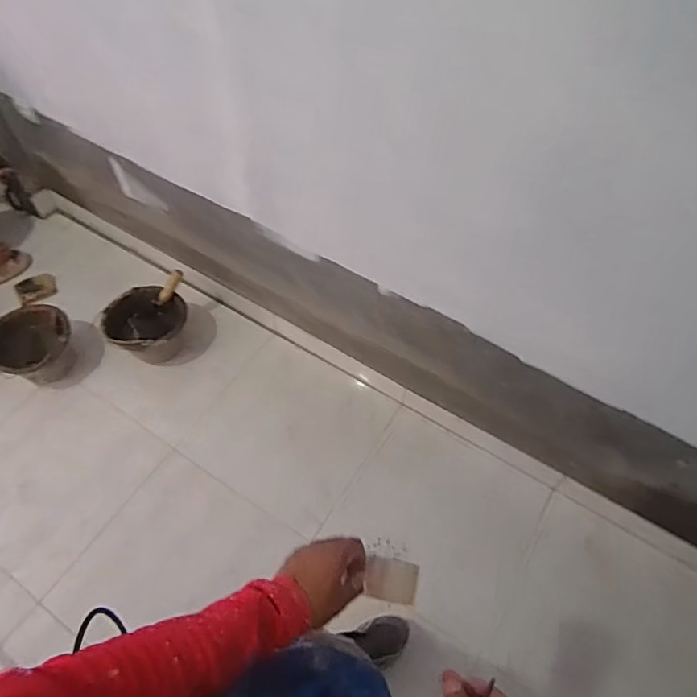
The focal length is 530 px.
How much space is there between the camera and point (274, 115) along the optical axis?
1147mm

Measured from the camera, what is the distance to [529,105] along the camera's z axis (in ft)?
3.107

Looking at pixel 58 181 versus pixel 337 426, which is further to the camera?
pixel 58 181

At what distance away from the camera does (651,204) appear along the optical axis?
913 millimetres

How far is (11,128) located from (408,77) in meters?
1.606

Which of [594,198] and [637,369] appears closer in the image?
[594,198]

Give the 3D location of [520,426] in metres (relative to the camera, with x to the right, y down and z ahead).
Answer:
(0.490, 0.224, 1.522)

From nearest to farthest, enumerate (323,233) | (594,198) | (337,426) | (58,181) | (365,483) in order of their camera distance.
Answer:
(594,198)
(323,233)
(365,483)
(337,426)
(58,181)

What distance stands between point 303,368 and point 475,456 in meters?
0.632

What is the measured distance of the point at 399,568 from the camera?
653mm

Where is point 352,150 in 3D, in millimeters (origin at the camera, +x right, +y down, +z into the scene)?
(8, -411, 1107)

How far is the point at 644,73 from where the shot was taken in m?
0.846

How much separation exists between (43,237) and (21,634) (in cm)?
142.4

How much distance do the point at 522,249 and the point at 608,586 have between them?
979 millimetres

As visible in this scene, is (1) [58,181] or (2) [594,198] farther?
(1) [58,181]

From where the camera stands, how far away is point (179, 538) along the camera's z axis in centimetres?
143.0

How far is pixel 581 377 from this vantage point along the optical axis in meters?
1.180

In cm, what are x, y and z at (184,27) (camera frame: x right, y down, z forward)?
(-35.1, -68.7, 114.5)

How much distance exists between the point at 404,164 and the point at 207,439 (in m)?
0.996

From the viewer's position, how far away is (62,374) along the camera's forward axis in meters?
1.659

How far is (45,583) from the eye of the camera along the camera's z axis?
136.6cm

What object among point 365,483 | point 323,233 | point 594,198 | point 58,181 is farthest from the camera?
point 58,181

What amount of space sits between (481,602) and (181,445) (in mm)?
953
